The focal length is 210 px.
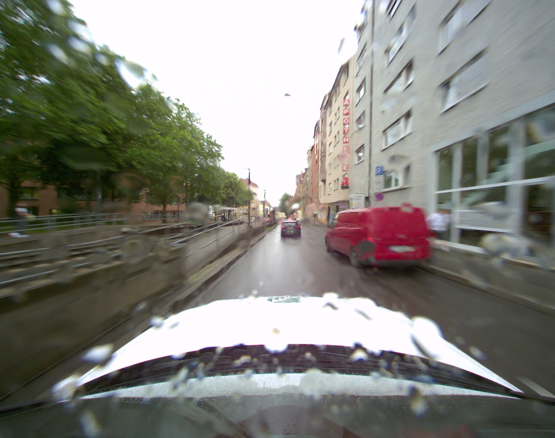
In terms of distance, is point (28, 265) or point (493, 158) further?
point (493, 158)

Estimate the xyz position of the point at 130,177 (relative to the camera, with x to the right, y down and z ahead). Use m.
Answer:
(-15.07, -3.94, 20.71)

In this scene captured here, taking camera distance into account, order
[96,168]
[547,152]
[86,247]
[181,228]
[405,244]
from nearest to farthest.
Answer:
[405,244], [547,152], [86,247], [96,168], [181,228]

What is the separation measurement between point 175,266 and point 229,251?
4.35m

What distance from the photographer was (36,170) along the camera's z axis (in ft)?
55.8

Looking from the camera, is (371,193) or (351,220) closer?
(351,220)

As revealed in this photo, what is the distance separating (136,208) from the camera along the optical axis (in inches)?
1573

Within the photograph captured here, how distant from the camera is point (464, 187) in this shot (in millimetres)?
7757

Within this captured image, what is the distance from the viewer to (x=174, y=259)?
3958mm

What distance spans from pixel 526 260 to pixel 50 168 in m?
27.9

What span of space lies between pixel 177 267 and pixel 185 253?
0.34m

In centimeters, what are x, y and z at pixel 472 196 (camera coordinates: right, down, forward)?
(696, -75, 756)

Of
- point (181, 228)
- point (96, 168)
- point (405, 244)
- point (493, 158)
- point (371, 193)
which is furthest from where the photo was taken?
point (181, 228)

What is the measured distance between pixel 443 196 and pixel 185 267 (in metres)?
10.7

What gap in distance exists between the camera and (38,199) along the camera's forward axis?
38516mm

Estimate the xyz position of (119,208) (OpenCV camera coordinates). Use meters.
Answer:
(-25.15, -1.47, 32.24)

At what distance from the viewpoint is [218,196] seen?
47609 mm

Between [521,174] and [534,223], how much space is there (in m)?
1.76

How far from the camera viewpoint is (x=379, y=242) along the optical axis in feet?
17.7

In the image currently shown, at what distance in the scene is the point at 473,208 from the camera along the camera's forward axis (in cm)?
737

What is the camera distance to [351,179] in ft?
63.8

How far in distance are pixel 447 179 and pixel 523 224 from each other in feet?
9.86
